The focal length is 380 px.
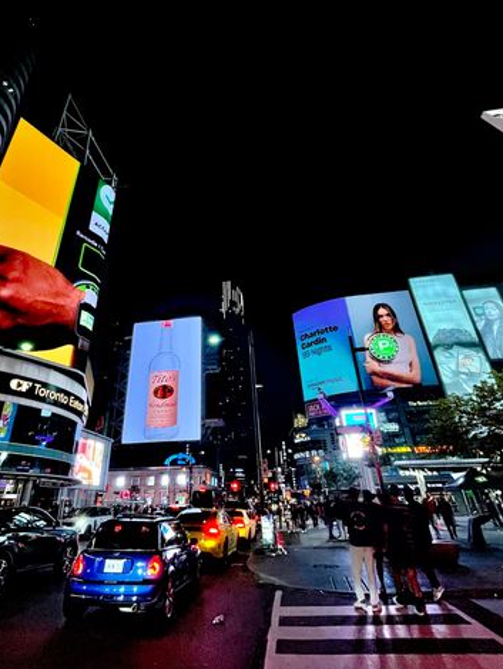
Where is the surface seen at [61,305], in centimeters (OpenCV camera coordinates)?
(-1627, -261, 3129)

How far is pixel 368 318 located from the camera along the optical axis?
64508 mm

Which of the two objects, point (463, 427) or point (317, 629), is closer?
point (317, 629)

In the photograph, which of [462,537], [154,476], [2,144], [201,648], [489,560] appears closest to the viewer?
[201,648]

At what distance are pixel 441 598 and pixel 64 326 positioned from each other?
103ft

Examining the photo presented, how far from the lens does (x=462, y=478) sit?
2152 centimetres

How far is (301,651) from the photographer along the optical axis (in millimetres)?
5636

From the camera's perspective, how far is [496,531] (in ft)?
72.1

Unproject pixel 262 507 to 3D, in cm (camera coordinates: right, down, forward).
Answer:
(82, 1608, 3847)

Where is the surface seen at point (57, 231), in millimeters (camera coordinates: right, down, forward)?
(-17844, -9570, 32867)

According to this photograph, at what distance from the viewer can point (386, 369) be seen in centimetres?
6045

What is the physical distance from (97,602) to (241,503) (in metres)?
20.2

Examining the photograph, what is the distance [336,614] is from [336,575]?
3768 millimetres

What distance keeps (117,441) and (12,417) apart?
170 feet

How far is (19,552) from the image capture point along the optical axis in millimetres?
9013

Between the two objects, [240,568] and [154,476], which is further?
[154,476]

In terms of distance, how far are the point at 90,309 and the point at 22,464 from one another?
13.9 meters

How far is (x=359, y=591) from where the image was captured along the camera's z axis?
8.03 m

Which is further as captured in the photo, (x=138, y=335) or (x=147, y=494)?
(x=147, y=494)

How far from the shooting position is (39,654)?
5335mm

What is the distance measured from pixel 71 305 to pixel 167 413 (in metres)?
25.6

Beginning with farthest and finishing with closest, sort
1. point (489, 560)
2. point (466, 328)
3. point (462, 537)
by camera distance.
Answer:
point (466, 328)
point (462, 537)
point (489, 560)

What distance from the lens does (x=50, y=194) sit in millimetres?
32620
